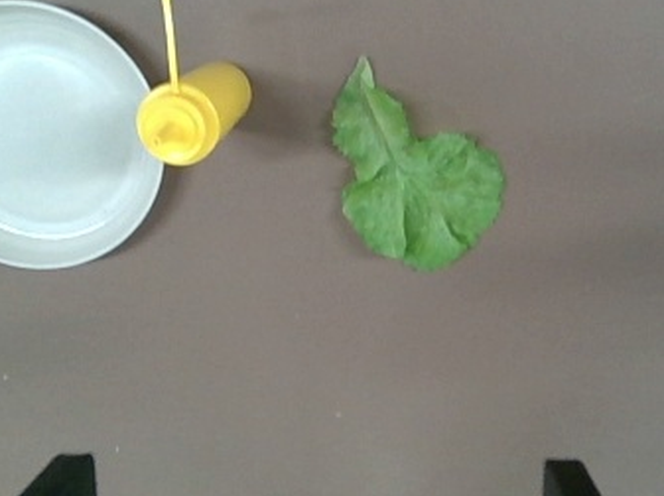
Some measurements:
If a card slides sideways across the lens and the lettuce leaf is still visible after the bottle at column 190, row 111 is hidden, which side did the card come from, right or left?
left
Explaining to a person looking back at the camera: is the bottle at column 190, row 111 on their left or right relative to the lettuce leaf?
right
